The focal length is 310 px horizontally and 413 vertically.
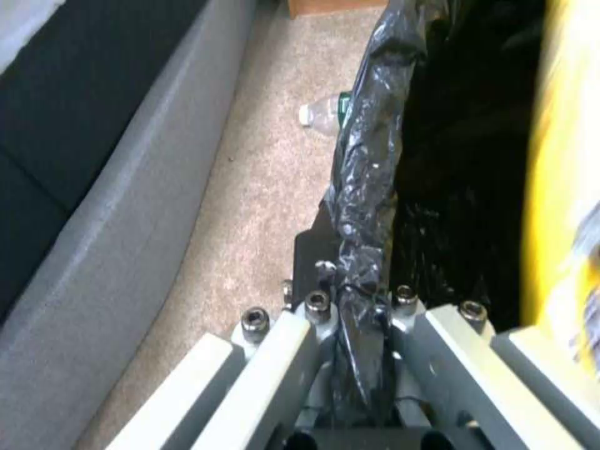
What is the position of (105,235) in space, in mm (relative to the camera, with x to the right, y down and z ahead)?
(-256, 5, 397)

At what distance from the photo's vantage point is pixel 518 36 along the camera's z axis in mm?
160

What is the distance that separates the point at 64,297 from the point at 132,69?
261mm

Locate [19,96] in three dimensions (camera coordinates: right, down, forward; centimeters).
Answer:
(-30.3, -10.9, 32.3)

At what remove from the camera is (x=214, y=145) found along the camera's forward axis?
66.0 cm

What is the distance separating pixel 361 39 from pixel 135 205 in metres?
0.635

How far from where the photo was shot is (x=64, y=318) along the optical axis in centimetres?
37.0

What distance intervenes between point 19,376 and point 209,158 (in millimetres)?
400

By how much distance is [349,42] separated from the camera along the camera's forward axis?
79.0 centimetres

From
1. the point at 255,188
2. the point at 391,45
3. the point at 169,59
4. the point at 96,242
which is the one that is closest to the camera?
the point at 391,45

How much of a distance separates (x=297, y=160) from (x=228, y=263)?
0.712 feet

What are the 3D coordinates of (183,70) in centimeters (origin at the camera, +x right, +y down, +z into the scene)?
(-20.3, -20.9, 52.6)

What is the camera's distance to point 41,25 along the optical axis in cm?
32.3

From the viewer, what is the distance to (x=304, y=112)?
0.656 meters

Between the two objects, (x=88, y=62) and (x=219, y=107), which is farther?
(x=219, y=107)

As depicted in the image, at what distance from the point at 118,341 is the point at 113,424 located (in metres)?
0.092

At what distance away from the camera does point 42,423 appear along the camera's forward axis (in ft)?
1.261

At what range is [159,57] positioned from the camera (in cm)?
49.9

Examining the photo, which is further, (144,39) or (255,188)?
(255,188)

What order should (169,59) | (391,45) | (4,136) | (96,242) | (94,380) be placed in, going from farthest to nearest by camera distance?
1. (169,59)
2. (94,380)
3. (96,242)
4. (4,136)
5. (391,45)

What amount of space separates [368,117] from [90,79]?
42.7 centimetres

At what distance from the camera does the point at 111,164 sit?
427mm

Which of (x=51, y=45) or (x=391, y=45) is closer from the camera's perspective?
(x=391, y=45)
